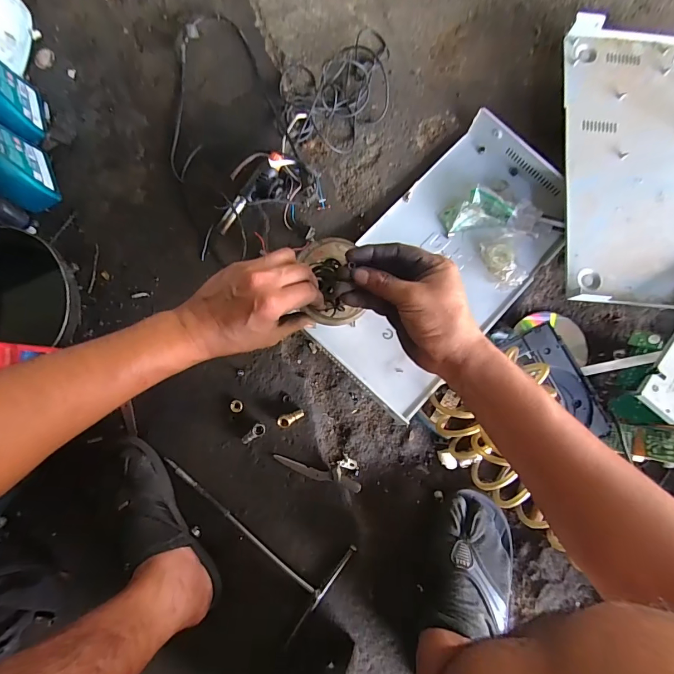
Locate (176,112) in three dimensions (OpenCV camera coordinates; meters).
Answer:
(-0.270, -0.378, 0.636)

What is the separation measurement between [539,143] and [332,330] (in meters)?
0.45

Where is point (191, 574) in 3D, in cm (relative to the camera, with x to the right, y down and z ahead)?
(-19.8, 32.2, 51.4)

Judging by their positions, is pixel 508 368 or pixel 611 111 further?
pixel 611 111

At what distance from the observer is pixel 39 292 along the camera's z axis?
771 millimetres

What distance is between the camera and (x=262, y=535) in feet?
1.88

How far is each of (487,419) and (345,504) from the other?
12.21 inches

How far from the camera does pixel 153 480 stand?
22.24 inches

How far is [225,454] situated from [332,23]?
2.415ft

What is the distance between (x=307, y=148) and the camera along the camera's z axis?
618mm

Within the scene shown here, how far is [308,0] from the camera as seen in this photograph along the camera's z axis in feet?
2.11

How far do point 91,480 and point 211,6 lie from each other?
82.2cm

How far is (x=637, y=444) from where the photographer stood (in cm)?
51.9

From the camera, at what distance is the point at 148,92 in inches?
25.29

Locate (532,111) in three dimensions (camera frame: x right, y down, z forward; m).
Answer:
(0.321, -0.370, 0.621)

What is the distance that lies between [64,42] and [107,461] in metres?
0.75

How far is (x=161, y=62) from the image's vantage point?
2.110 ft

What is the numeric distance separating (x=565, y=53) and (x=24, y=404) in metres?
0.80

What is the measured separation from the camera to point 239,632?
59.3 cm

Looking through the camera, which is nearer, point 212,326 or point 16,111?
point 212,326

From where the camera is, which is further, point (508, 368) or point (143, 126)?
point (143, 126)
